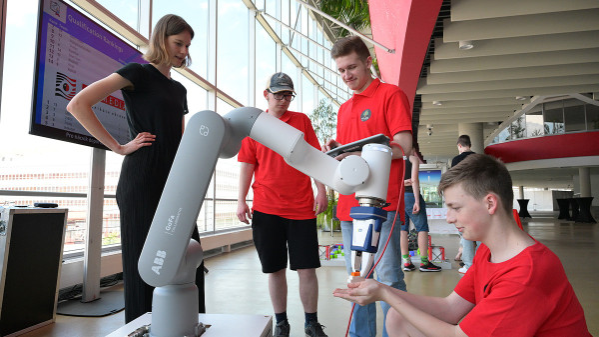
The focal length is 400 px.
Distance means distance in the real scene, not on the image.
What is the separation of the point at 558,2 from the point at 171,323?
14.1 ft

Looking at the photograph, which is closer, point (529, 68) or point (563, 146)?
point (529, 68)

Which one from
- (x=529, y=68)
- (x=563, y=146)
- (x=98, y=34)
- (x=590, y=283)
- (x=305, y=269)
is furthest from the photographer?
(x=563, y=146)

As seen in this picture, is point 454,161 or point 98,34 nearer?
point 98,34

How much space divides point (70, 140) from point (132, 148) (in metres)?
1.52

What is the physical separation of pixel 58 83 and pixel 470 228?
2.47 meters

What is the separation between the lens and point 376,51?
6773mm

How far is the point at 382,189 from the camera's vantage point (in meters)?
0.80

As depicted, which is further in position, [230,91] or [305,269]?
[230,91]

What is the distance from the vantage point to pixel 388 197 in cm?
157

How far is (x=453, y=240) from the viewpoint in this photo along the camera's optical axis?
23.8ft

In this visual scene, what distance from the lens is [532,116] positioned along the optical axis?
1509 centimetres

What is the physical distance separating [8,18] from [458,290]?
2.95 metres

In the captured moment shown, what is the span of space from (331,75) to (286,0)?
449 cm

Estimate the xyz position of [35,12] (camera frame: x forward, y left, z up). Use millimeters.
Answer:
(2850, 1878, 1108)

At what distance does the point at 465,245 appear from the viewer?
364 cm

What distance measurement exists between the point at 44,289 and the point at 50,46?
4.73 feet

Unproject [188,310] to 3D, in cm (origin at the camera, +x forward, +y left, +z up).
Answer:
(89, 25, -31)

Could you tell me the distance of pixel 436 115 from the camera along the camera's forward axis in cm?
866

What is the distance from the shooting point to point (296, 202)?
6.61ft

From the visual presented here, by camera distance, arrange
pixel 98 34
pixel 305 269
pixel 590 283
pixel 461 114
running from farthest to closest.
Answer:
pixel 461 114
pixel 590 283
pixel 98 34
pixel 305 269

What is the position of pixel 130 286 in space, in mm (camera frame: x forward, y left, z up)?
(1197, 506, -352)

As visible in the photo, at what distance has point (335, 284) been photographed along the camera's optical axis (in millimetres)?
3561
